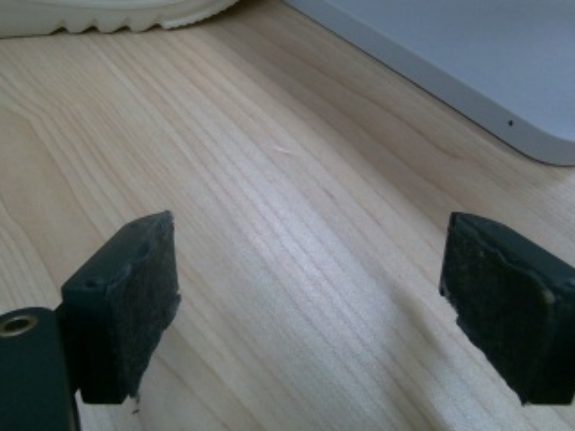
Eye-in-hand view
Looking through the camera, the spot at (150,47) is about 0.181 m away.
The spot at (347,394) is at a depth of 0.108 m.
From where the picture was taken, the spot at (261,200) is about 0.139 m away.
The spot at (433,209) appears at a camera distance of 0.136 m.
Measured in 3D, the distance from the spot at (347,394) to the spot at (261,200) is 0.068 m.
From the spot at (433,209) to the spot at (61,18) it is 0.188 m.
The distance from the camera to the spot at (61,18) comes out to 0.182 m.
